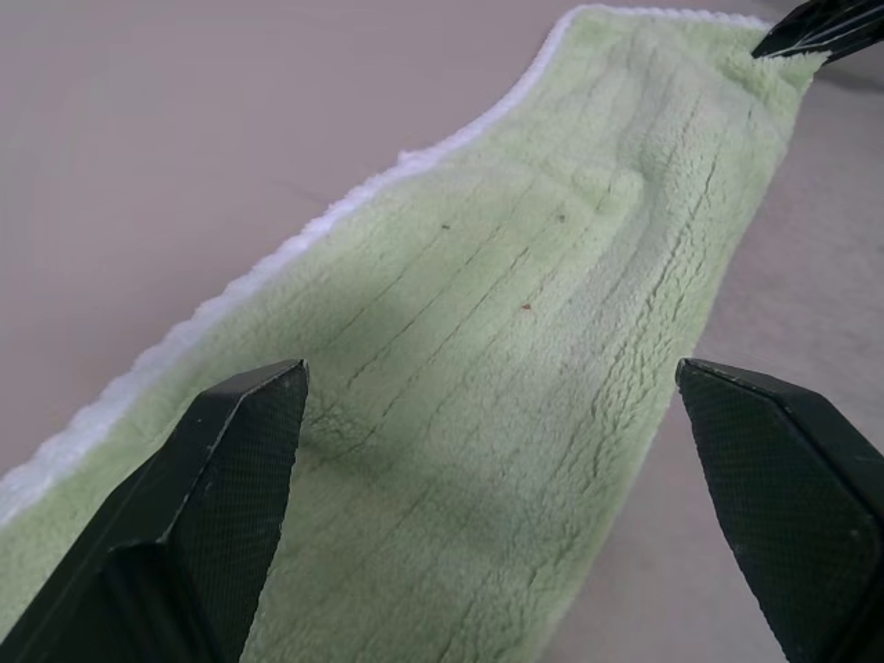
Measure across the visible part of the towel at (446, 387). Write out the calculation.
Real size ≈ 12.3 cm
Edge pixels: (314, 221), (589, 566)
Apparent size = sqrt((589 - 314)^2 + (566 - 221)^2) = 441 px
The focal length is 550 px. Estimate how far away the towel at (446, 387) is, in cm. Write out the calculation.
Distance from the camera = focal length * real size / apparent size = 550 * 12.3 / 441 = 15.3 cm
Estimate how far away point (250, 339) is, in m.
0.141
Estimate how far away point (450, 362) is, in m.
0.146
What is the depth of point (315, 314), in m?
0.148
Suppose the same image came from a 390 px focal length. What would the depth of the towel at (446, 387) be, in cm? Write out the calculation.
Distance from the camera = focal length * real size / apparent size = 390 * 12.3 / 441 = 10.9 cm
